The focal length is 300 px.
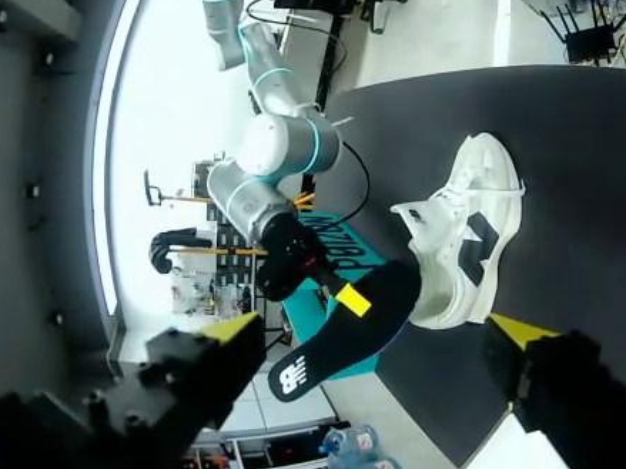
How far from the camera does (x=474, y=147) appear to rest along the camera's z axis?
35.0cm

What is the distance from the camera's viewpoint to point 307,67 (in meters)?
3.038

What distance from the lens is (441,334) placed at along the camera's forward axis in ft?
1.589

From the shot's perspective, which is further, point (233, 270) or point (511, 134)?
point (233, 270)

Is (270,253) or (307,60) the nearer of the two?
(270,253)

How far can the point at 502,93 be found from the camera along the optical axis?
0.347 metres

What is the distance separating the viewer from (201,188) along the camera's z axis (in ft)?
9.591

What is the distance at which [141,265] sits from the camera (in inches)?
128.55

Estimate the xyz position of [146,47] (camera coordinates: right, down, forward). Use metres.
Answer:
(-1.944, -1.929, 2.438)

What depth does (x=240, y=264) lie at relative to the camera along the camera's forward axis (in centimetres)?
309.2

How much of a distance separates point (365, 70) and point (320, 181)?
1.826 metres

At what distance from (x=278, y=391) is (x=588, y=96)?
0.559 m

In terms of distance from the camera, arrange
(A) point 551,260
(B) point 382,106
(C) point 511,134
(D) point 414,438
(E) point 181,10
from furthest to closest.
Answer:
(E) point 181,10, (D) point 414,438, (B) point 382,106, (C) point 511,134, (A) point 551,260

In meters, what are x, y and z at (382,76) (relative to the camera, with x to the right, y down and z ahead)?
(0.516, -1.255, 2.097)

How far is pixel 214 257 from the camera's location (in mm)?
3100

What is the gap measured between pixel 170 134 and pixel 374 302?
320.3 centimetres

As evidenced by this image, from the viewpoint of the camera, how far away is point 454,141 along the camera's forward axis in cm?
45.7

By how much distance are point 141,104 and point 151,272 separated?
1.937 m

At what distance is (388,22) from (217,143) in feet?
6.836

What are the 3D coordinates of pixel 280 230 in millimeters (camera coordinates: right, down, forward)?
(-47, -6, 427)

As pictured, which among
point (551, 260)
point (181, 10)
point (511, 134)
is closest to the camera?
point (551, 260)

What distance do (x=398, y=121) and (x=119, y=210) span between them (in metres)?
3.428

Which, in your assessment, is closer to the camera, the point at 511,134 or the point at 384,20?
the point at 511,134
